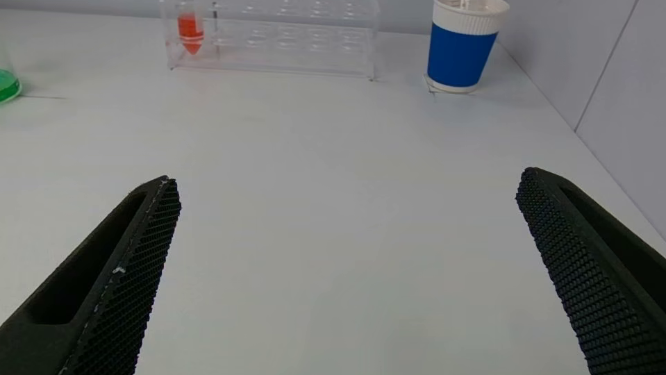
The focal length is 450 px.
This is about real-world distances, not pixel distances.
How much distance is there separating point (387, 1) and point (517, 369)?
55.7 cm

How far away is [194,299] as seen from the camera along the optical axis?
258mm

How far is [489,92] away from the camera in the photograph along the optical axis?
0.52m

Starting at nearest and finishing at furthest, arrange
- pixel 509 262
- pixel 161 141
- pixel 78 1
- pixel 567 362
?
pixel 567 362, pixel 509 262, pixel 161 141, pixel 78 1

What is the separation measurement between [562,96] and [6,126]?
0.55m

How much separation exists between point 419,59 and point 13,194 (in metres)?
0.47

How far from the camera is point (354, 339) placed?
0.24 metres

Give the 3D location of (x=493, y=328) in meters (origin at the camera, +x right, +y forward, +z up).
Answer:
(0.092, 0.260, -0.081)

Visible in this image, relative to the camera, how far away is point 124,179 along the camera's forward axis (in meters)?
0.34

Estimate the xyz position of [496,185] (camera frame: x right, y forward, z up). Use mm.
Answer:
(133, 376, 1)

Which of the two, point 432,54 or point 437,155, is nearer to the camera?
point 437,155

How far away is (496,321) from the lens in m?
0.26

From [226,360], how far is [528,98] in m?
0.44

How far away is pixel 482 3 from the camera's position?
50.4cm

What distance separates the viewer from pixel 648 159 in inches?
14.31

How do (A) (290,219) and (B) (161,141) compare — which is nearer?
(A) (290,219)

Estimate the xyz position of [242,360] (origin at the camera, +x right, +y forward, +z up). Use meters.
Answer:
(-0.047, 0.229, -0.090)

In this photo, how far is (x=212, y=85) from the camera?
48.5 cm

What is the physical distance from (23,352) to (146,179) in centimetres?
29.4

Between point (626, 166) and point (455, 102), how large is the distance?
0.571 ft

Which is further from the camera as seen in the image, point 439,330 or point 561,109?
point 561,109

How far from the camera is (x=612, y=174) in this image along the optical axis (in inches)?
15.78

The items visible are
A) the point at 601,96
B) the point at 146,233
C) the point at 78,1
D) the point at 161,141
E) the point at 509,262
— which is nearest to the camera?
the point at 146,233
